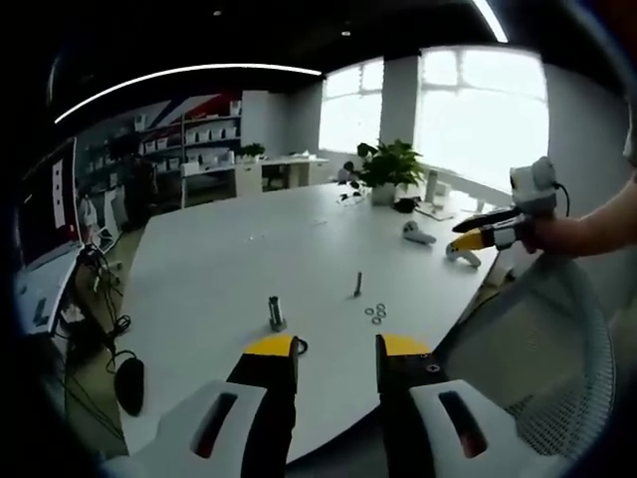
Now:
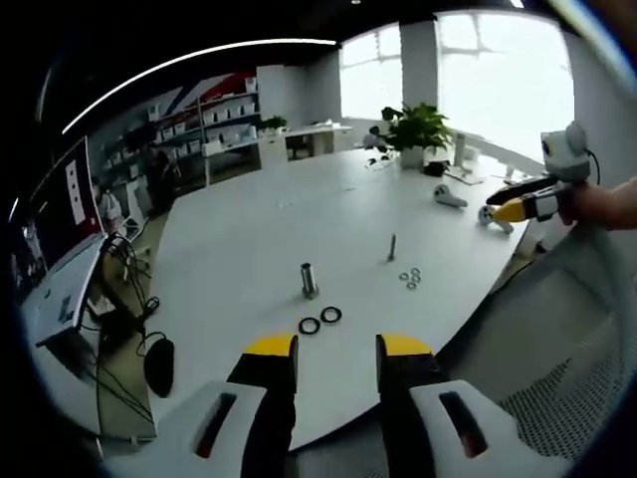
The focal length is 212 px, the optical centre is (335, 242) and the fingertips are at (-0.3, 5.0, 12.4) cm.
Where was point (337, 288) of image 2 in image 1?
[304, 321]
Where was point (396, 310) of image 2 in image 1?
[361, 343]
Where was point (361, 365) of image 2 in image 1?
[335, 390]
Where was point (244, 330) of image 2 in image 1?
[213, 357]
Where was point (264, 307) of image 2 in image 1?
[232, 336]
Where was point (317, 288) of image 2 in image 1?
[284, 321]
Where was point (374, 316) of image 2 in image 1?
[340, 348]
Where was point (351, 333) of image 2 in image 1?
[318, 364]
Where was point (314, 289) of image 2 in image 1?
[281, 321]
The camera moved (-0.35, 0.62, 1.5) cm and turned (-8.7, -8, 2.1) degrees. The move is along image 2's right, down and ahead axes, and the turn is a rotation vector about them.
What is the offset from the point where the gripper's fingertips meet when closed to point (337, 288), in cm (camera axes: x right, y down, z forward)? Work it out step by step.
In image 1: (304, 321)
Lens distortion: small
With the camera's turn undone = (304, 321) rotated by (8.7, 8, -2.1) degrees = (337, 286)
Shift in y = 286 − 288 = -2 px, too small to triangulate
Estimated depth ≈ 38.3 cm
Right of the camera ≈ 0.5 cm
Down from the camera ≈ 8.4 cm
From the fingertips = (right, down, depth) − fingertips = (0.5, 8.4, 38.3) − (-0.3, 5.0, 12.4) = (0.8, 3.4, 25.9) cm
Between the fingers? no
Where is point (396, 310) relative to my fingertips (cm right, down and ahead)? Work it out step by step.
In image 1: (361, 343)
Lens distortion: small
With the camera's turn undone = (361, 343) rotated by (8.7, 8, -2.1) degrees = (392, 307)
Shift in x = 392 − 396 = -4 px, too small to triangulate
Estimated depth ≈ 33.3 cm
Right of the camera ≈ 10.3 cm
Down from the camera ≈ 11.3 cm
From the fingertips = (right, down, depth) − fingertips = (10.3, 11.3, 33.3) − (-0.3, 5.0, 12.4) = (10.6, 6.3, 20.9) cm
Between the fingers? no
